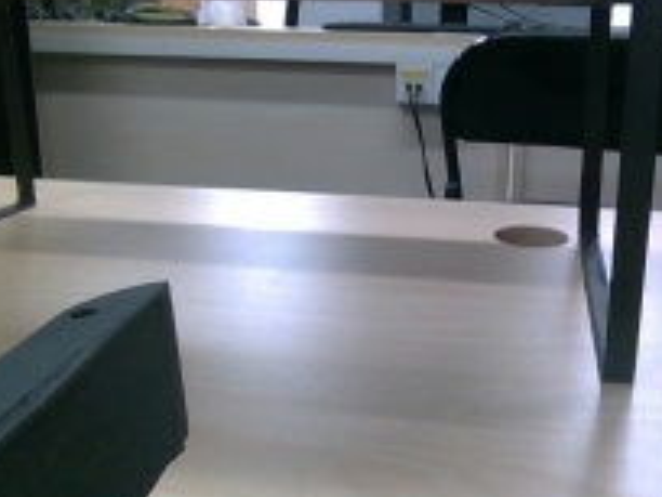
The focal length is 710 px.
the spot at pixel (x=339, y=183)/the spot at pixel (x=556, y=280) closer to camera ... spot at pixel (x=556, y=280)
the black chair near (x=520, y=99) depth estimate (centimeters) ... 97.6
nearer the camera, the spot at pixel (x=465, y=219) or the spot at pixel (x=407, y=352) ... spot at pixel (x=407, y=352)
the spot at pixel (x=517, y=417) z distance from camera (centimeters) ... 27.0
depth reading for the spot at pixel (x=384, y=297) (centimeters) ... 39.1
